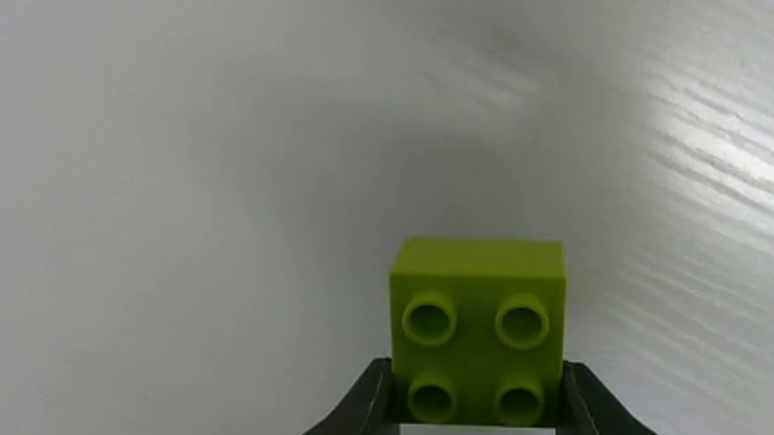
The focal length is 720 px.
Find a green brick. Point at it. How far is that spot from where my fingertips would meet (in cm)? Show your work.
Where the fingertips would meet: at (480, 377), depth ≈ 14.9 cm
Green brick: at (478, 304), depth ≈ 12.8 cm
Forward = object depth − fingertip depth = 12.8 − 14.9 = -2.1 cm
Right of the fingertips ≈ 0.0 cm
Down from the fingertips ≈ -1.6 cm
Distance = √(forward² + right² + down²) = √((-2.1)² + 0.0² + (-1.6)²) = 2.6 cm
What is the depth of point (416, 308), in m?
0.126
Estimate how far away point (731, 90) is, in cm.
14.7
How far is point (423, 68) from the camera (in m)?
0.152
